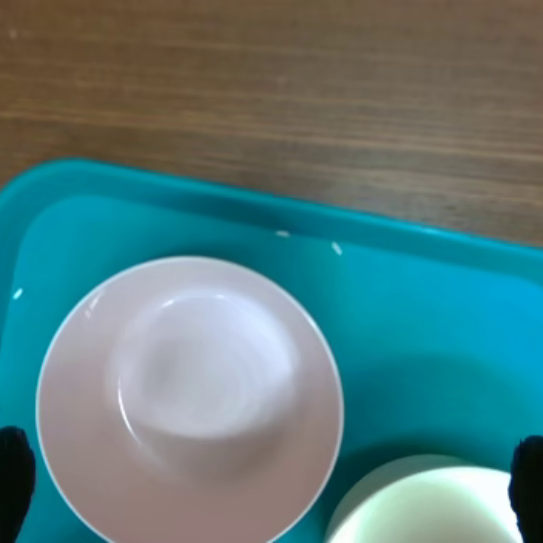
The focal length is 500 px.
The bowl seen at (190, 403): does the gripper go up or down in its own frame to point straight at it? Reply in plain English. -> To aim directly at the bowl seen at (190, 403), the end effector must shift, in its own frame, down.
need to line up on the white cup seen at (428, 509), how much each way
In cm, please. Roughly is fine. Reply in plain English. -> Relative to where the gripper currently aims, the white cup seen at (428, 509) lies 6 centimetres to the right and 9 centimetres down.
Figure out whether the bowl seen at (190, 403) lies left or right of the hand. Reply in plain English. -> To bring the tool in line with the bowl seen at (190, 403), nudge it left.
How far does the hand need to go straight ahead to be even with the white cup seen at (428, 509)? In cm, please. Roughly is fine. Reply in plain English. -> The forward offset of the white cup seen at (428, 509) from the gripper's fingertips along the gripper's pointing direction is 6 centimetres.
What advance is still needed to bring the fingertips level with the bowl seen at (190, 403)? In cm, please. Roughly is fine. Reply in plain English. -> The along-axis distance from the fingertips to the bowl seen at (190, 403) works out to 12 centimetres.
